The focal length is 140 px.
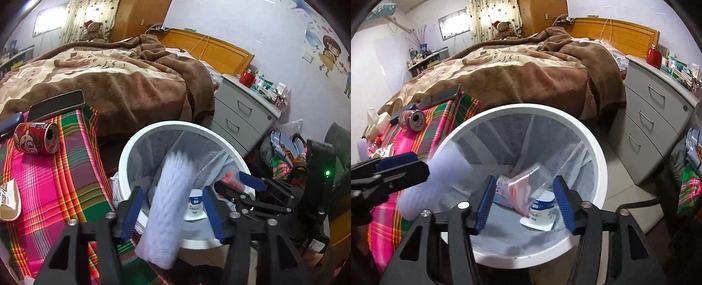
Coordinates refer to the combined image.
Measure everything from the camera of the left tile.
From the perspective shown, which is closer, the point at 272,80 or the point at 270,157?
the point at 270,157

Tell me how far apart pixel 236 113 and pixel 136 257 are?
30.70 inches

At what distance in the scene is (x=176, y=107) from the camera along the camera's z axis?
633mm

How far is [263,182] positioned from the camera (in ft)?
0.554

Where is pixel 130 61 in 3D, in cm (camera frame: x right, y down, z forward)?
(-27.1, -58.2, 67.1)

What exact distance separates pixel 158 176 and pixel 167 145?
90 millimetres

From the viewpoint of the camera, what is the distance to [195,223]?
10.46 inches

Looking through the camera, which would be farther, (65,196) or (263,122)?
(263,122)

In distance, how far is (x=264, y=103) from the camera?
1.793 feet

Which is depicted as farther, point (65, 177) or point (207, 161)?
point (207, 161)

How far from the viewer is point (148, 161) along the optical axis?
30.0 cm

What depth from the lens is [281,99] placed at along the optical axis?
584mm

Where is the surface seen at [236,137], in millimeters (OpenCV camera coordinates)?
(377, -95, 743)

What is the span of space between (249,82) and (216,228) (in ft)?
2.557

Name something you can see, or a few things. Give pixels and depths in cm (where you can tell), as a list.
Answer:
- small white cup (195, 206): 28.4 cm
- white bin (136, 145): 21.4 cm
- red can (36, 139)
- plaid cloth (66, 166): 14.9 cm
- dark phone (56, 105)

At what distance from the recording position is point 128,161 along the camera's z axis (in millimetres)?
190

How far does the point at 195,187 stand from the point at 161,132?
0.173 metres

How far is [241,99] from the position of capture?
631mm
